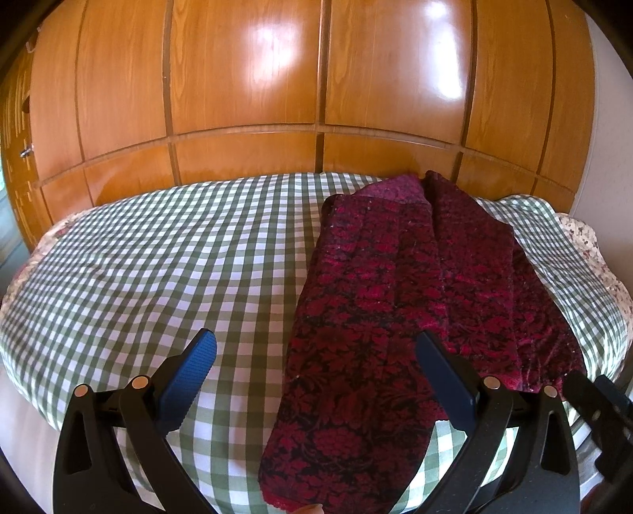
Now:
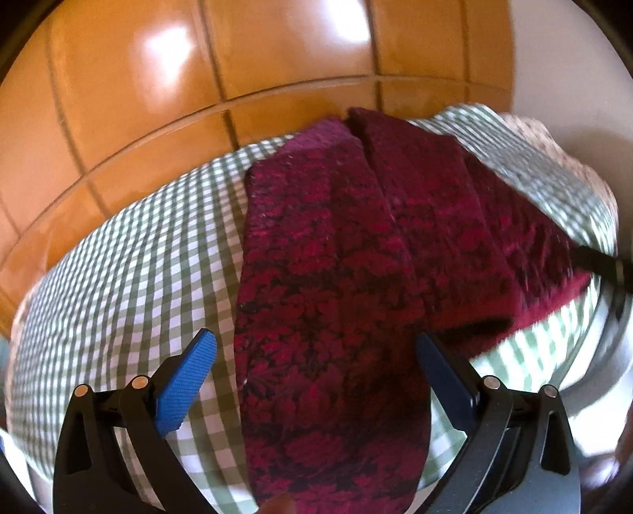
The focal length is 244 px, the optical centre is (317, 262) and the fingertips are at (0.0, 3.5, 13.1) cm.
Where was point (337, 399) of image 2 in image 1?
[367, 408]
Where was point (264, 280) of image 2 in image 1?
[333, 303]
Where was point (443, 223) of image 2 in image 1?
[479, 304]
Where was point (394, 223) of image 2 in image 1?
[443, 293]
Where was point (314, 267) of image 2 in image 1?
[375, 307]
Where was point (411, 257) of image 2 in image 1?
[448, 323]
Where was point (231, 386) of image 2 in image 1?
[266, 377]
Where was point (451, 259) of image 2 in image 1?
[476, 335]
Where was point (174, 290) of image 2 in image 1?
[232, 278]
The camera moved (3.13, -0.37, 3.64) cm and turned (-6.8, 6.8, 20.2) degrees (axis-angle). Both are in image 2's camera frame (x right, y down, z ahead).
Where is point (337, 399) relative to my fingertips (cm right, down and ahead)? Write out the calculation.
Match in image 1: (367, 408)
Lens distortion: too large to triangulate
Depth ≈ 10.0 cm
Right of the camera ≈ 0.9 cm
Down from the camera ≈ 6.3 cm
From the fingertips = (right, down, depth) - fingertips = (0.9, 6.3, 10.0) - (0.0, 3.5, 13.1) = (0.9, 2.8, -3.1) cm
Between the fingers? no
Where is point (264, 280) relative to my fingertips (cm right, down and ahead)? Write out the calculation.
Match in image 1: (333, 303)
Lens distortion: small
Corrected for the turn = (333, 303) rotated by (6.8, -6.8, -20.2) degrees = (313, 271)
Parallax in x = 313 - 264 = 49 px
Pixels from centre = 313 - 317 = -4 px
Depth = (focal length × move right - pixels from centre × move ahead) / parallax = (244 × 3.13 - (-4) × 3.64) / 49 = (763.72 - (-14.56)) / 49 = 778.28 / 49 = 15.9 cm
Right of the camera = (x - centre x) × depth / focal length = (264 - 317) × 15.9 / 244 = -3.5 cm
Down from the camera = (y - centre y) × depth / focal length = (280 - 262) × 15.9 / 244 = 1.2 cm
From the fingertips = (right, down, depth) - fingertips = (-3.5, 1.2, 15.9) - (0.0, 3.5, 13.1) = (-3.5, -2.3, 2.8) cm
Between the fingers? no
